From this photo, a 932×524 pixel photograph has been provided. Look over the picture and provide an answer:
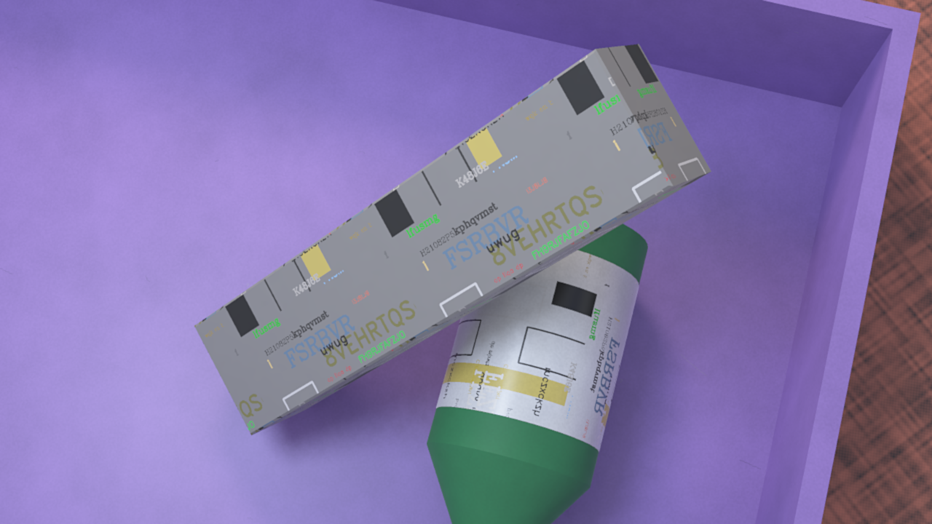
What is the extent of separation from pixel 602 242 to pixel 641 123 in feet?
0.28

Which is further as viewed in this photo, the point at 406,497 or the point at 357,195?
the point at 357,195

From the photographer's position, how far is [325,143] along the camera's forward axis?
0.51 m

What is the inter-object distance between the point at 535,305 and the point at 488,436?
4.7cm

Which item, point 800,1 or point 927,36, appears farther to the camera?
point 927,36

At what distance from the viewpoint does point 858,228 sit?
1.378 feet

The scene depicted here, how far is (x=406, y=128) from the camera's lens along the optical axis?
51.3cm

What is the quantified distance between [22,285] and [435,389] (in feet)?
0.56

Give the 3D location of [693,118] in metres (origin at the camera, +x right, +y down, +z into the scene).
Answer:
(0.091, -0.058, 0.509)

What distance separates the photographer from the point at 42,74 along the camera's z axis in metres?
0.53

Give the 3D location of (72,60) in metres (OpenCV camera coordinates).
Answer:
(-0.163, -0.084, 0.527)

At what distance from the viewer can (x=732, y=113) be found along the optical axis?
509 mm

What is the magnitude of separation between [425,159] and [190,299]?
0.355 feet

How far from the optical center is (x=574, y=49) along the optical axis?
0.52m

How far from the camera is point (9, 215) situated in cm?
51.0

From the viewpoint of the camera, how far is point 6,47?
529 millimetres

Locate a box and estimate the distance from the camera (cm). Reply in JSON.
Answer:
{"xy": [456, 235], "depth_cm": 39.6}

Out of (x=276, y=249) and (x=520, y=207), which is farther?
(x=276, y=249)
